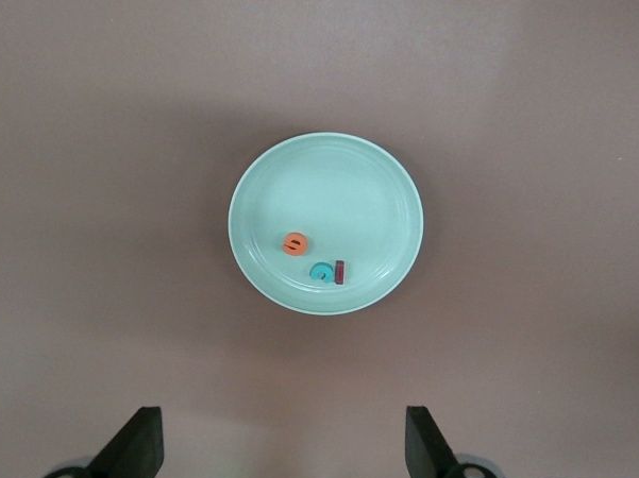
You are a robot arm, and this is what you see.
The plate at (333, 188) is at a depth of 42.4 cm.
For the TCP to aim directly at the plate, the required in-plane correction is 3.2 cm right and 11.2 cm up.
